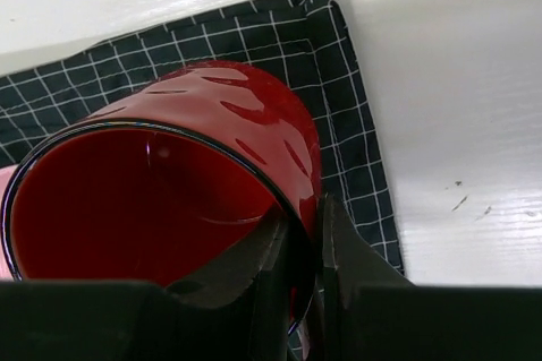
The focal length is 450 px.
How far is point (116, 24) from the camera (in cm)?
23.1
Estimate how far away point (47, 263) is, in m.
0.134
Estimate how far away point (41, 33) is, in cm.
24.1
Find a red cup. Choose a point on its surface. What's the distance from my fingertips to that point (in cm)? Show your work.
Where the fingertips would meet: at (310, 204), depth ≈ 14.9 cm
Red cup: at (140, 192), depth ≈ 17.1 cm
Ahead = object depth − fingertip depth = 17.1 − 14.9 = 2.2 cm
Right of the fingertips ≈ -6.6 cm
Down from the fingertips ≈ -0.1 cm
Straight-line distance = √(ahead² + right² + down²) = √(2.2² + (-6.6)² + (-0.1)²) = 7.0 cm
